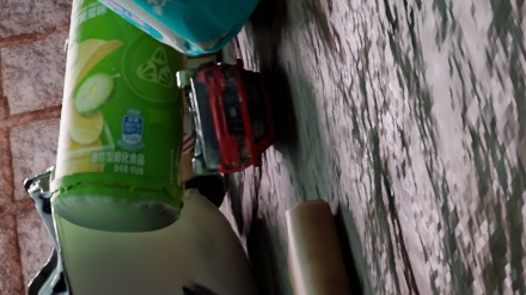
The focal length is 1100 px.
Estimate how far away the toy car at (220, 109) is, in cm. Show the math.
Edges: (215, 61), (238, 172)
True size ~ 5.5 cm
Apparent size = sqrt((238 - 215)**2 + (172 - 61)**2) = 113 px
Depth = focal length * true size / apparent size = 1100 * 5.5 / 113 = 53.5 cm
